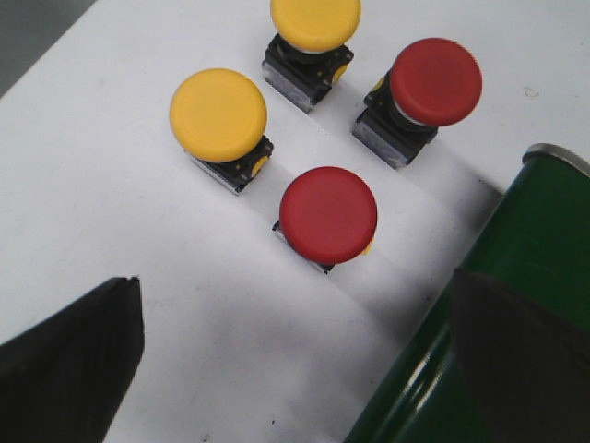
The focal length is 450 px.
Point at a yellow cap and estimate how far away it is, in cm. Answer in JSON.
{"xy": [218, 108], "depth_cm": 18.0}
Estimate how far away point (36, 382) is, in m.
0.064
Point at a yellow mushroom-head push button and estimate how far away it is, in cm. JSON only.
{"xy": [308, 57], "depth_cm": 20.8}
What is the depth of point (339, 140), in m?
0.257
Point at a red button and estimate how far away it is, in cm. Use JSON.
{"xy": [328, 207], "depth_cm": 17.6}
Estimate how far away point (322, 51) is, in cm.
19.1
